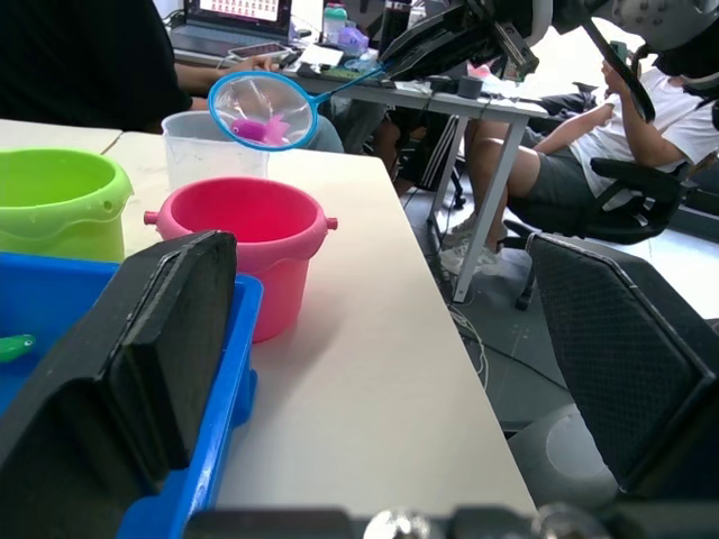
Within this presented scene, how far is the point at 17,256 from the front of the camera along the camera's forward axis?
0.24 meters

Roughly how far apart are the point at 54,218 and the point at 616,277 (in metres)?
0.30

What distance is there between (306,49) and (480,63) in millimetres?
1066

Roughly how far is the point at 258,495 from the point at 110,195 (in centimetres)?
20.9

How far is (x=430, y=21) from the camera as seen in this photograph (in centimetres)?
30.1

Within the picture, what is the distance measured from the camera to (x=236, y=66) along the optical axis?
102.7 centimetres

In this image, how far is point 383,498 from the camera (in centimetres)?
23.1

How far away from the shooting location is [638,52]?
1.157 ft

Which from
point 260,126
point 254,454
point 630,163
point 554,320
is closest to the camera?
point 554,320

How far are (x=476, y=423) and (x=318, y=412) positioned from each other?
10.2 cm

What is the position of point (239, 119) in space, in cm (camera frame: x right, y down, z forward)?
(-8.7, -10.8, 32.0)

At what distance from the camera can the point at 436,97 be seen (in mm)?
1086

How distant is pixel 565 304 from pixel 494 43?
271mm

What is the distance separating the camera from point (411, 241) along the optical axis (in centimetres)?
45.0

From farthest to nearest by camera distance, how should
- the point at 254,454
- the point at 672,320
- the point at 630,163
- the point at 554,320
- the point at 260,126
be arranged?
1. the point at 630,163
2. the point at 260,126
3. the point at 254,454
4. the point at 554,320
5. the point at 672,320

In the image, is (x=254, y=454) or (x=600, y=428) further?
(x=254, y=454)

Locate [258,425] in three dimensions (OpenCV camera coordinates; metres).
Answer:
(-0.059, 0.092, 0.258)

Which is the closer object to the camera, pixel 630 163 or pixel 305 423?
pixel 305 423

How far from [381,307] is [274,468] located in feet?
0.56

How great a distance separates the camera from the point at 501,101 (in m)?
1.12

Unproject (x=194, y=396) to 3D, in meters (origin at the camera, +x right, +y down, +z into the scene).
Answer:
(-0.027, 0.021, 0.072)

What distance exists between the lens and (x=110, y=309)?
61 millimetres

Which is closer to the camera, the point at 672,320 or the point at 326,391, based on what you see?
the point at 672,320
